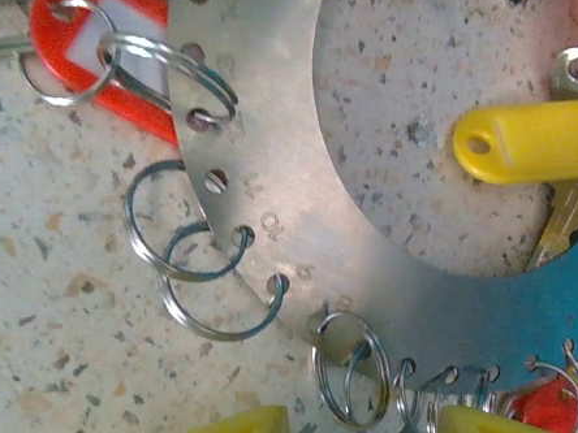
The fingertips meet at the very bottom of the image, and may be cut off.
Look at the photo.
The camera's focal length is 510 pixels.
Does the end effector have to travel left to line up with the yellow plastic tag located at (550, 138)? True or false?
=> False
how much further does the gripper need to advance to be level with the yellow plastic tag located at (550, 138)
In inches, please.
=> Approximately 2.1in.
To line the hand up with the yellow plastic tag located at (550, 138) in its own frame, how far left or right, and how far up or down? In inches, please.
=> Right: 1.8in / up: 1.6in.
